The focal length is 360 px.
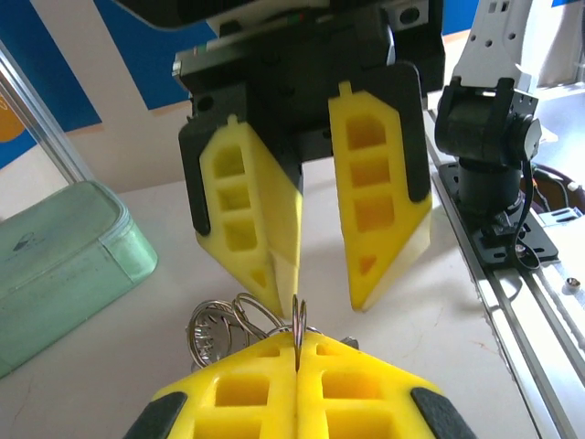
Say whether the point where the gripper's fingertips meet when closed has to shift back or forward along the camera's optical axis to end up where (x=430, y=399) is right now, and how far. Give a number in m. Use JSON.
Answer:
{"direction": "back", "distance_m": 0.031}

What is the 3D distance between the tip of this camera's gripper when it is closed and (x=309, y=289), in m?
0.31

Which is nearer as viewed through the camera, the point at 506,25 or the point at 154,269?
the point at 506,25

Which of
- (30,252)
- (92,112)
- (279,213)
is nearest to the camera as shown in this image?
(279,213)

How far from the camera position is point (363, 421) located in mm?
59

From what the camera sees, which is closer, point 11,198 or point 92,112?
point 11,198

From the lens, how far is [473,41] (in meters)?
0.32

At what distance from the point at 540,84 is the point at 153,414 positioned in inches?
30.75

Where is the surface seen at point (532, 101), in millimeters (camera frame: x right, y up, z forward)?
(218, 107, 324)

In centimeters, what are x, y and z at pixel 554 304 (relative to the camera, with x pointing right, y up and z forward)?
(22.7, -7.4, 30.8)

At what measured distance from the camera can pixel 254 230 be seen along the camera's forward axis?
11.5cm

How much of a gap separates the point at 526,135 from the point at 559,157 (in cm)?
20.4

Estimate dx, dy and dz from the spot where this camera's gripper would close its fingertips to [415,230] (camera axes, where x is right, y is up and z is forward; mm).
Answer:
(32, 32, 4)

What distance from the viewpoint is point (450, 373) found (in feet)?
0.94

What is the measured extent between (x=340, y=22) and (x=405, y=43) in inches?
1.30

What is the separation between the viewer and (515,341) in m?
0.29

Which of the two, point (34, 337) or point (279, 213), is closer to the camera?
point (279, 213)

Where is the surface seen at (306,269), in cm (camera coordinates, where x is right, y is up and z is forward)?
(1.6, -5.9, 42.4)

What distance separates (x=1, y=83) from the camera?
68.4 centimetres

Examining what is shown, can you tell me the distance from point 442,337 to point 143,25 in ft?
2.22

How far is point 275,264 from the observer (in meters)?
0.11

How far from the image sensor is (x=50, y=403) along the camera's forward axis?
368mm

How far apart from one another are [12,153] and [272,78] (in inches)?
31.09

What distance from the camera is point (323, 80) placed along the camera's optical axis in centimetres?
12.3

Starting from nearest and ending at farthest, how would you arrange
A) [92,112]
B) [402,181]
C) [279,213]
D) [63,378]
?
1. [402,181]
2. [279,213]
3. [63,378]
4. [92,112]

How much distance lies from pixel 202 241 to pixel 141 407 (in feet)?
0.99

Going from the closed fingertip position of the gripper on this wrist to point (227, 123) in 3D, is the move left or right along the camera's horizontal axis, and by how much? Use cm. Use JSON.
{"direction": "left", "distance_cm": 2.3}
